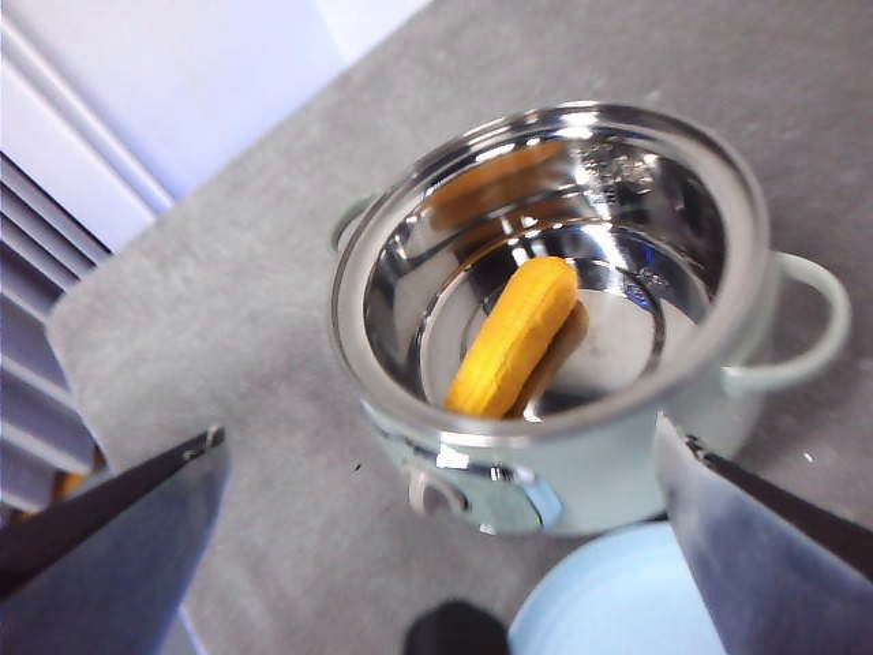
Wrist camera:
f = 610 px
Input: What is the position of the uncovered steamer expressed in the camera frame? Axes: x right, y down, z forward. Answer in metres.
Output: (0.049, 0.084, 0.298)
Input: In metres, what are the coordinates of the corn in a camera-aligned frame (x right, y down, z forward) whose origin is the gripper's fingertip point?
Output: (0.040, -0.019, 0.229)
